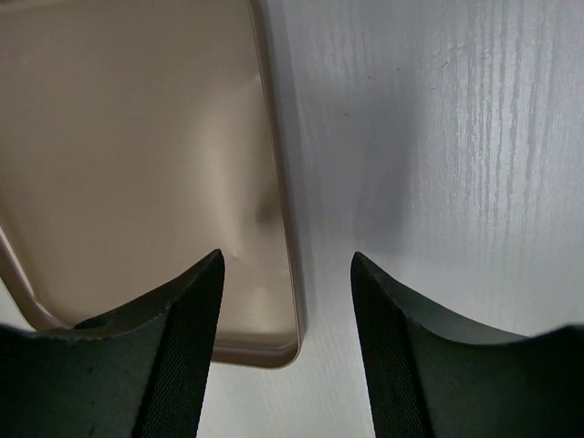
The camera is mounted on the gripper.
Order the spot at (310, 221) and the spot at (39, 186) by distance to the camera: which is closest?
That would be the spot at (310, 221).

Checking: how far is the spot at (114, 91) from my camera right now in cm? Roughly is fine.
The camera is 15 cm from the spot at (114, 91).

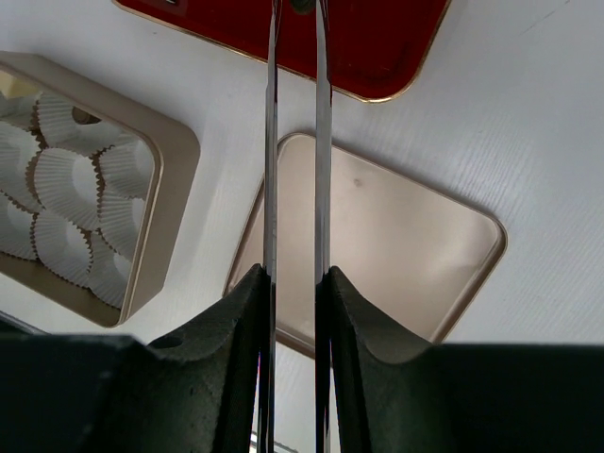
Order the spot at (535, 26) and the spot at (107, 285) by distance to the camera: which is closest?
That would be the spot at (535, 26).

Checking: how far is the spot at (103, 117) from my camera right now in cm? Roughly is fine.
The camera is 25 cm from the spot at (103, 117).

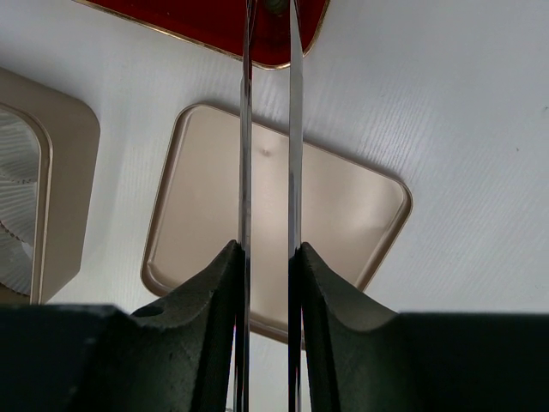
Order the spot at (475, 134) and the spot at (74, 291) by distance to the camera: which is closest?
That would be the spot at (475, 134).

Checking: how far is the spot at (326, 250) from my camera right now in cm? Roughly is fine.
The camera is 28 cm from the spot at (326, 250).

